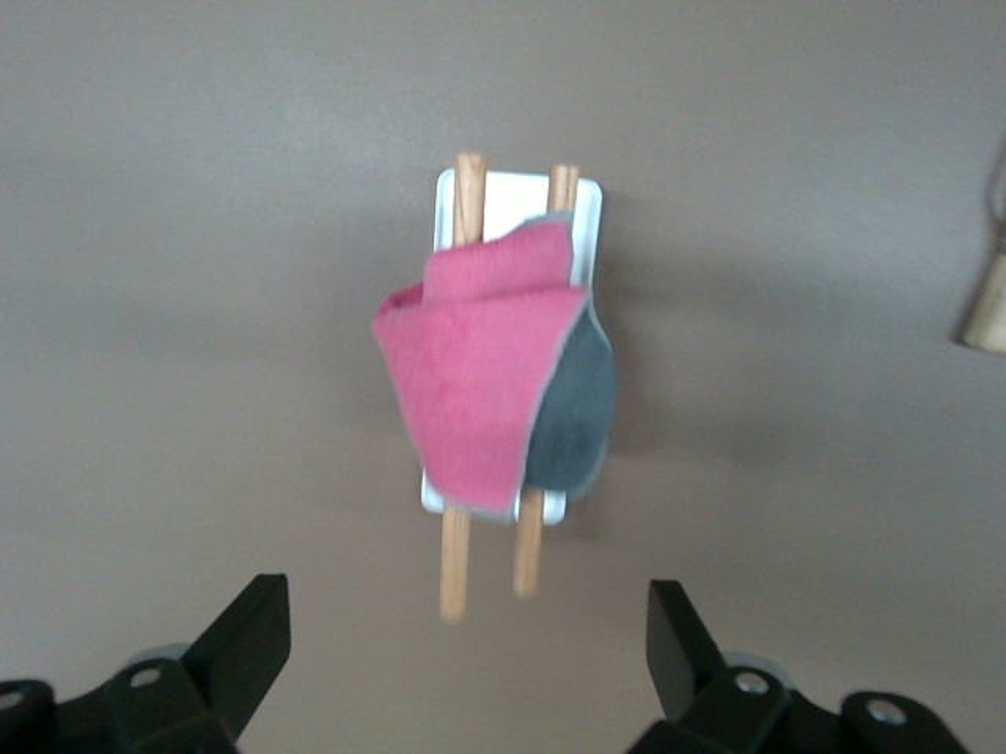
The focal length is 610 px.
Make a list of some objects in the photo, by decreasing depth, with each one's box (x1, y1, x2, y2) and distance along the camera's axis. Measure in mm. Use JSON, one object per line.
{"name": "white plastic tray", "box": [421, 170, 602, 525], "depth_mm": 393}
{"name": "wooden stick", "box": [514, 165, 578, 598], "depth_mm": 300}
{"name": "pink and gray cloth", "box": [373, 215, 615, 515], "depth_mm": 293}
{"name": "wooden stick", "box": [440, 152, 487, 624], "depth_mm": 277}

